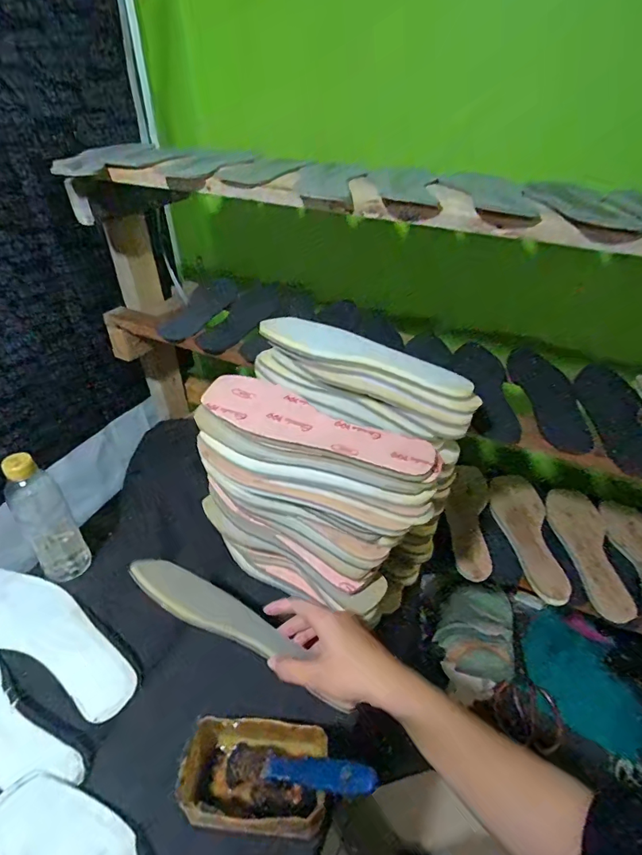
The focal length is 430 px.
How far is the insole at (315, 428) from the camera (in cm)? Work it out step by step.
Opposite edges: (206, 389), (440, 468)
True size: about 24.1 cm
Size in the image = sqrt((440 - 206)^2 + (468 - 389)^2) = 247 px
Depth = focal length * true size / size in the image = 430 * 24.1 / 247 = 42.0 cm
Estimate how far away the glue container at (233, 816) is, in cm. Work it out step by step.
Opposite edges: (175, 797), (326, 797)
True size: about 13.7 cm
Size in the image = 326 - 175 = 151 px
Depth = focal length * true size / size in the image = 430 * 13.7 / 151 = 39.0 cm
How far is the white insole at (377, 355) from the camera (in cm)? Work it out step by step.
Opposite edges: (259, 329), (471, 382)
True size: about 23.8 cm
Size in the image = sqrt((471 - 259)^2 + (382 - 329)^2) = 219 px
Depth = focal length * true size / size in the image = 430 * 23.8 / 219 = 46.7 cm
